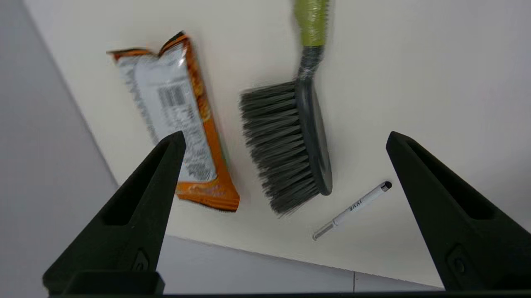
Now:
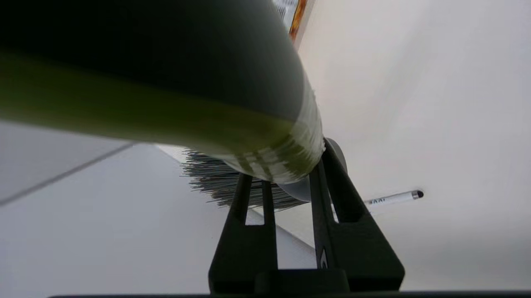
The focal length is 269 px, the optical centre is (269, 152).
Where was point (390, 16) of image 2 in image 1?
[275, 43]
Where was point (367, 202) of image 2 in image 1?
[349, 209]
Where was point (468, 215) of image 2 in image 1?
hidden
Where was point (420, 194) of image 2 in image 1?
[389, 185]
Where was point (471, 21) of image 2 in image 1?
[343, 20]
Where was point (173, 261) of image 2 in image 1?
out of view
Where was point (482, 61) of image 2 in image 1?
[372, 49]
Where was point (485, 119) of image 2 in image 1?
[405, 96]
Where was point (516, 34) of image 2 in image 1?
[385, 16]
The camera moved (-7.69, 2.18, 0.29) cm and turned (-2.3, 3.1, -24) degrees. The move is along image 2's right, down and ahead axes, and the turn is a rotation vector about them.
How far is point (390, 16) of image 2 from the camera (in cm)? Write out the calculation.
Same point in image 1: (275, 43)
Lens distortion: small
Corrected for the turn = (275, 43) rotated by (2.3, -3.1, 24) degrees = (307, 40)
Parallax in x = 307 - 390 = -83 px
Pixels from centre = 307 - 269 = 38 px
Depth = (focal length × move right - pixels from centre × move ahead) / parallax = (269 × (-7.69) - 38 × 0.29) / (-83) = (-2068.61 - 11.02) / (-83) = -2079.63 / (-83) = 25.1 cm
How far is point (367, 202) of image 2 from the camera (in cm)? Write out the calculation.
Same point in image 1: (349, 209)
Lens distortion: small
Corrected for the turn = (349, 209) rotated by (2.3, -3.1, 24) degrees = (306, 221)
Parallax in x = 306 - 367 = -61 px
Pixels from centre = 306 - 269 = 37 px
Depth = (focal length × move right - pixels from centre × move ahead) / parallax = (269 × (-7.69) - 37 × 0.29) / (-61) = (-2068.61 - 10.73) / (-61) = -2079.34 / (-61) = 34.1 cm
